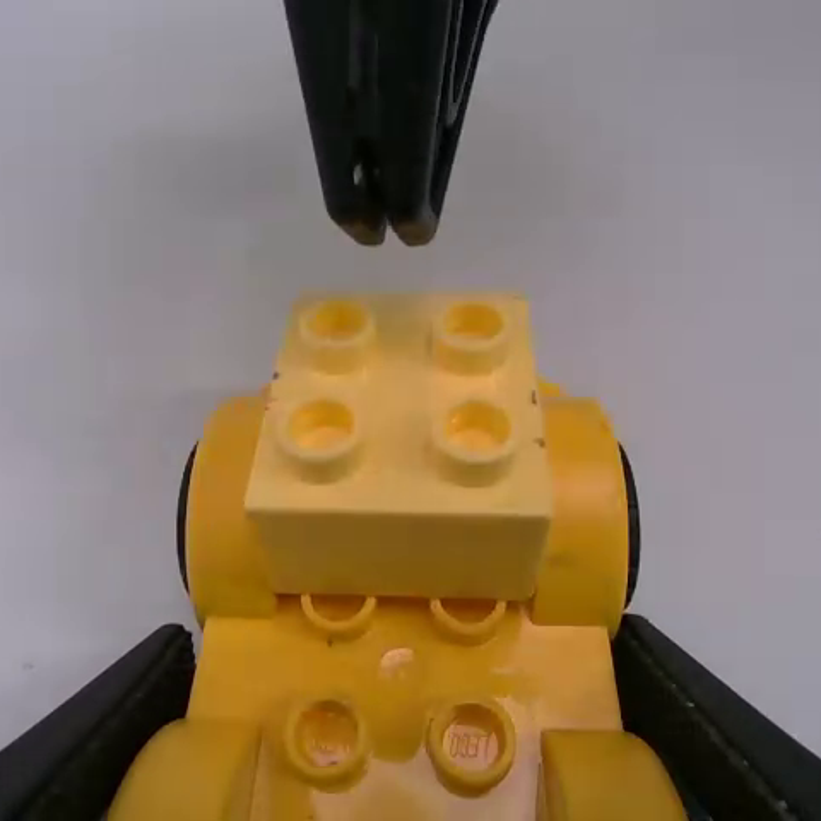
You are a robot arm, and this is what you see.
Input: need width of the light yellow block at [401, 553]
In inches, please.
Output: 1.3
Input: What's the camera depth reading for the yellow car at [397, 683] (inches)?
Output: 3.0
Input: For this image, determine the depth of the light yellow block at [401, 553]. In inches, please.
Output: 2.9
